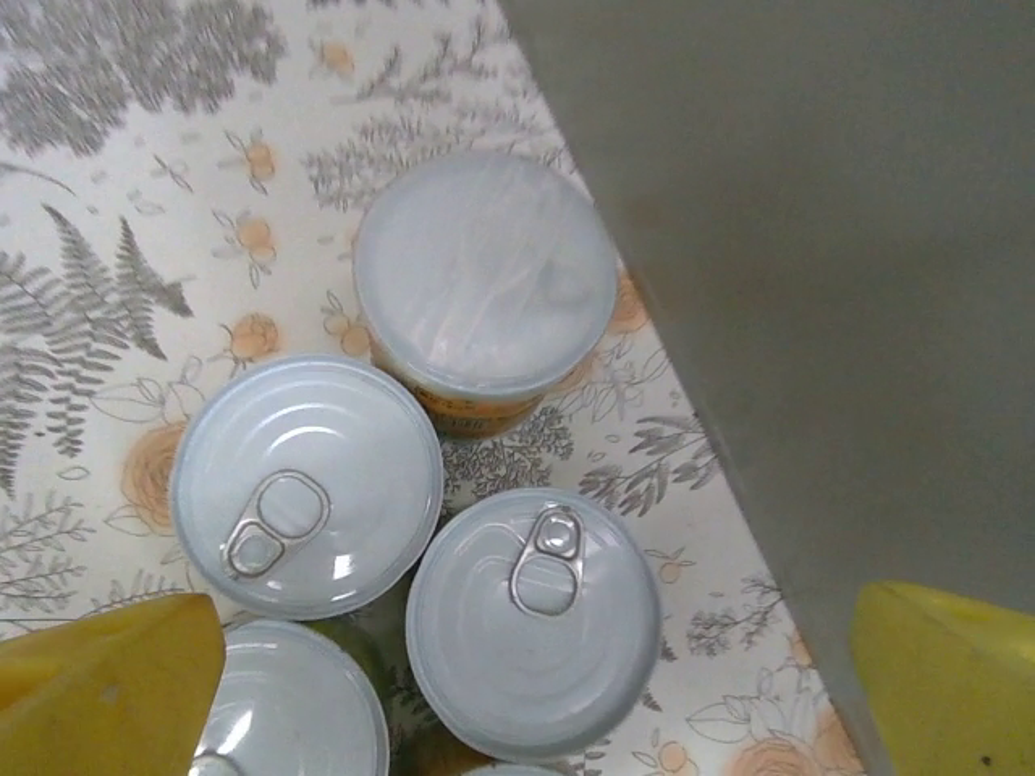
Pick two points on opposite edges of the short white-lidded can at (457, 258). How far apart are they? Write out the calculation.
Physical size: about 7.4 cm
Endpoints: (387, 188), (570, 371)
Apparent size = sqrt((570 - 387)^2 + (371 - 188)^2) = 259 px
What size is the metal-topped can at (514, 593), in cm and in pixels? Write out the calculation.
Physical size: about 7.4 cm
Endpoints: (465, 511), (601, 738)
Apparent size = sqrt((601 - 465)^2 + (738 - 511)^2) = 265 px
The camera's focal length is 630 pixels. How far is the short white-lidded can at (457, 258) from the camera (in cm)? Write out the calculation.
Distance from the camera = focal length * physical size / apparent size = 630 * 7.4 / 259 = 18.0 cm
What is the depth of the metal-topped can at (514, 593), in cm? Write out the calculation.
Distance from the camera = focal length * physical size / apparent size = 630 * 7.4 / 265 = 17.6 cm
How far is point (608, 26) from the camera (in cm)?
22.8
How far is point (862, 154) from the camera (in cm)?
15.0
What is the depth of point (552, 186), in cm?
18.6
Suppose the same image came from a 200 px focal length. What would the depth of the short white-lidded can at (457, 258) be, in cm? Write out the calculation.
Distance from the camera = focal length * physical size / apparent size = 200 * 7.4 / 259 = 5.7 cm
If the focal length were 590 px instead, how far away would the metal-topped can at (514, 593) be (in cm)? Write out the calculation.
Distance from the camera = focal length * physical size / apparent size = 590 * 7.4 / 265 = 16.5 cm
